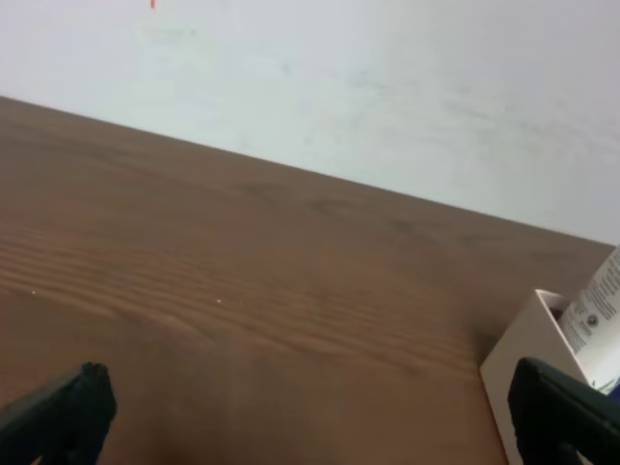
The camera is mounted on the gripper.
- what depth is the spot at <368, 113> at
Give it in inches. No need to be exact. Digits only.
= 22
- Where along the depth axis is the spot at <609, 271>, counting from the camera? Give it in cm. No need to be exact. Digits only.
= 26
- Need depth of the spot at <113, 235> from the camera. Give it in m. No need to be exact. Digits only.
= 0.38
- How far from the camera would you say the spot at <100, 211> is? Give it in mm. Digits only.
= 408
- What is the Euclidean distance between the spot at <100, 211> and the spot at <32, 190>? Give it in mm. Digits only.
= 71
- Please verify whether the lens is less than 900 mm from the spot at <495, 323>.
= Yes
